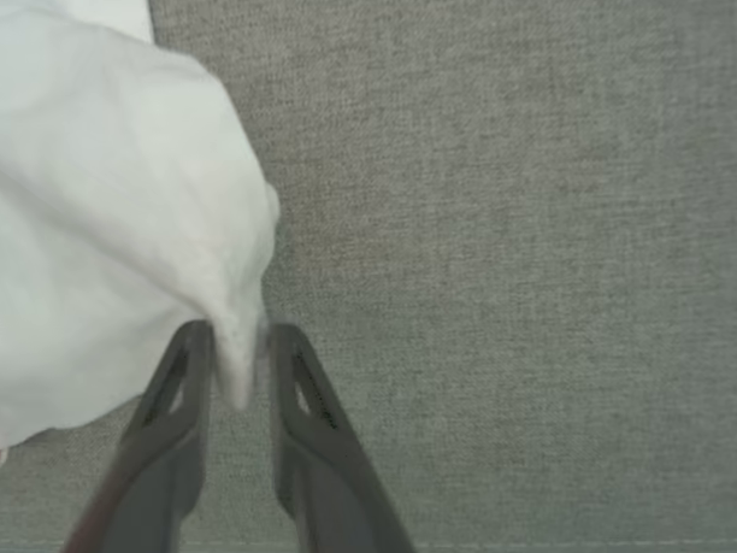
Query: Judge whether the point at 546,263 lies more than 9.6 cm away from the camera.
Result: Yes
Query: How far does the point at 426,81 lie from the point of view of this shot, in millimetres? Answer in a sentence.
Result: The camera is separated from the point at 426,81 by 147 mm.
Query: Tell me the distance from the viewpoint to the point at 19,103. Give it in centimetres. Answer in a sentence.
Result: From where the picture was taken, the point at 19,103 is about 10.9 cm away.
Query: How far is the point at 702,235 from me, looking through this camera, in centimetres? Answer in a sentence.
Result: The point at 702,235 lies at roughly 16.1 cm from the camera.
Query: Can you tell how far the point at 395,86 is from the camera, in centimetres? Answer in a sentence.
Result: Measured from the camera, the point at 395,86 is 14.6 cm away.
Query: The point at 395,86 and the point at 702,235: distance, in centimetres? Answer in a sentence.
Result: From the point at 395,86 to the point at 702,235 it is 8.0 cm.
